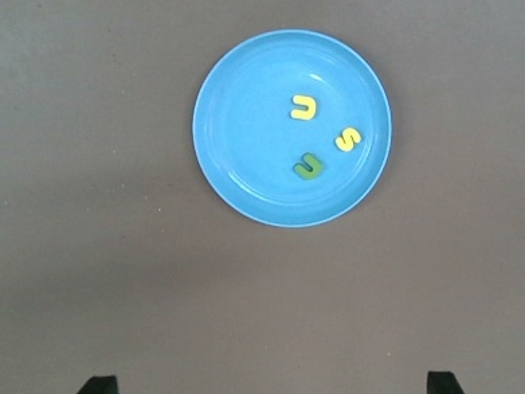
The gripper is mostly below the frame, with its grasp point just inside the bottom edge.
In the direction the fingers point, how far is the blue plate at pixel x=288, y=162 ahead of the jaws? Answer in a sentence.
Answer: Measured along the approach axis, the fingertips are short of the blue plate by 38.6cm.
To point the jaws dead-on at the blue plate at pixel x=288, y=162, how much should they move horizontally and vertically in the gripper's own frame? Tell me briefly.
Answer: Move the gripper 1.2cm left and 5.6cm up.
